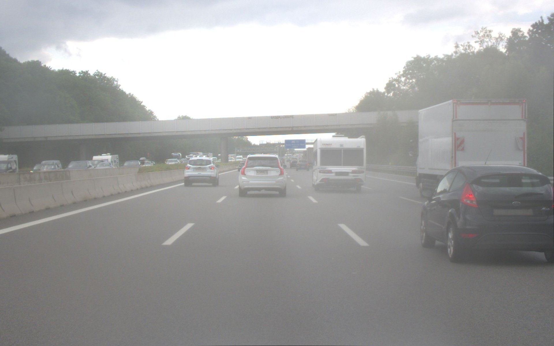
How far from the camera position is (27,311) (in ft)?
33.7

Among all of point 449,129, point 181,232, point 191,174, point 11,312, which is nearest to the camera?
point 11,312

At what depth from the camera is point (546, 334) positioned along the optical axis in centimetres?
896

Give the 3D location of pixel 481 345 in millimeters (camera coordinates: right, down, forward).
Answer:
(1745, 1482, 8357)

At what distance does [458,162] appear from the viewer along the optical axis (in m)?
32.0

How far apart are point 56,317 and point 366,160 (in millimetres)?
35381

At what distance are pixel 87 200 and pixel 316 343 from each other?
26.8m

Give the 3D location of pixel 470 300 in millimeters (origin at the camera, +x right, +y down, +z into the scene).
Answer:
(2213, 1472, 11188)

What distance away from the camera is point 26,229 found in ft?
71.4

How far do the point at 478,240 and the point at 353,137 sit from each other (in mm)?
32940

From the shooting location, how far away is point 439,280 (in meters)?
13.1

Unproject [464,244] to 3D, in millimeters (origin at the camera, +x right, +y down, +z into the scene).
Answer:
(2479, 976, 12958)

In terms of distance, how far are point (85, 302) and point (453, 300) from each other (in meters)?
4.08

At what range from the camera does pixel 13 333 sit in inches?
348

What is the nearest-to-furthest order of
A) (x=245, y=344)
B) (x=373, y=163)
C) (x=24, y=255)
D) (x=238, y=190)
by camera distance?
(x=245, y=344)
(x=24, y=255)
(x=238, y=190)
(x=373, y=163)

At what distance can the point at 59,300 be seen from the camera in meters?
11.0

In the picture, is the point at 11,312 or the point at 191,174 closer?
the point at 11,312

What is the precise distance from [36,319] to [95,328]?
847 millimetres

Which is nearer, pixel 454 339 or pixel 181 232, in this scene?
pixel 454 339

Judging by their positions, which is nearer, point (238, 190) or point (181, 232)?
point (181, 232)

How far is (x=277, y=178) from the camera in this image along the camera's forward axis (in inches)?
1510

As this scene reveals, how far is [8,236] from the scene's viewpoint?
776 inches

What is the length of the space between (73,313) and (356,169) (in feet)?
114
